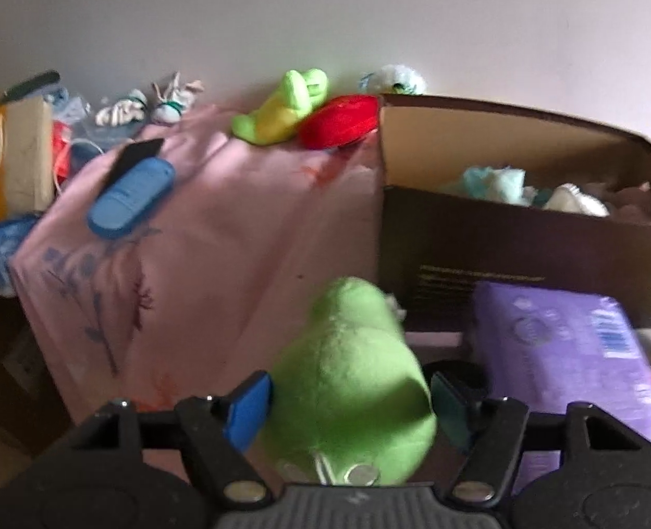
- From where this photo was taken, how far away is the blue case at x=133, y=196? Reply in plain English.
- Measured from the camera, the blue case at x=133, y=196 is 424 millimetres away.
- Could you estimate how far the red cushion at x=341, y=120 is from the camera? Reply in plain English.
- The range from the camera to the red cushion at x=341, y=120 is 527 millimetres.
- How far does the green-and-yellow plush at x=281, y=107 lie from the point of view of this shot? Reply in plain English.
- Along the camera's viewing axis, the green-and-yellow plush at x=281, y=107 is 536 millimetres out.
